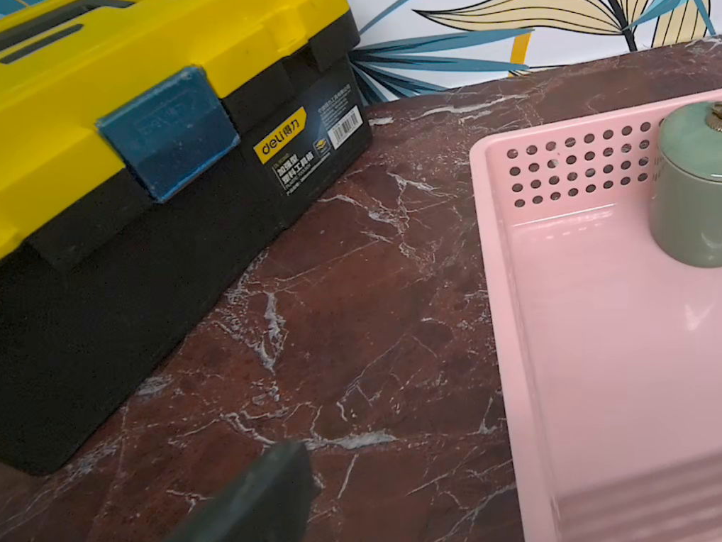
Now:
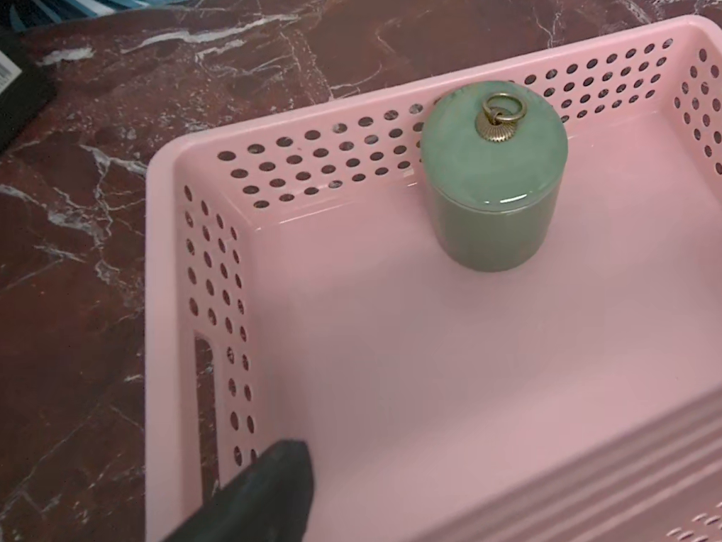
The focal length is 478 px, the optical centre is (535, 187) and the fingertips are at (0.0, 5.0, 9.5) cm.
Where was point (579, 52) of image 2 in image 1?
out of view
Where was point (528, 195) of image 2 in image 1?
out of view
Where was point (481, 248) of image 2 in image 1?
[708, 229]
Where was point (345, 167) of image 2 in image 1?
[584, 176]
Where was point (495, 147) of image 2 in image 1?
out of view
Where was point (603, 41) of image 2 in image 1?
out of view
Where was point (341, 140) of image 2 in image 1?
[587, 150]
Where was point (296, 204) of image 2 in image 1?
[542, 207]
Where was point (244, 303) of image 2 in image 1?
[513, 269]
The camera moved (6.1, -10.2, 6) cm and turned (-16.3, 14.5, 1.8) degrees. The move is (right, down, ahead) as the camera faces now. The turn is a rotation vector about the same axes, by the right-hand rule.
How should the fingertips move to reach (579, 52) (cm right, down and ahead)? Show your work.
Same point in image 1: out of view, so can't triangulate
Depth ≈ 30.2 cm
Right of the camera ≈ 2.8 cm
Down from the camera ≈ -8.0 cm
From the fingertips = (right, down, depth) − fingertips = (2.8, -8.0, 30.2) − (0.0, 5.0, 9.5) = (2.8, -13.0, 20.7) cm
Would closing now pinch that exact spot? no
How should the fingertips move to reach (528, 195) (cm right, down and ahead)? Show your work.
Same point in image 1: out of view, so can't triangulate
Depth ≈ 24.3 cm
Right of the camera = (x − centre x) × depth / focal length = (528 − 535) × 24.3 / 478 = -0.4 cm
Down from the camera = (y − centre y) × depth / focal length = (195 − 187) × 24.3 / 478 = 0.4 cm
From the fingertips = (right, down, depth) − fingertips = (-0.4, 0.4, 24.3) − (0.0, 5.0, 9.5) = (-0.4, -4.6, 14.8) cm
Would closing now pinch that exact spot? no
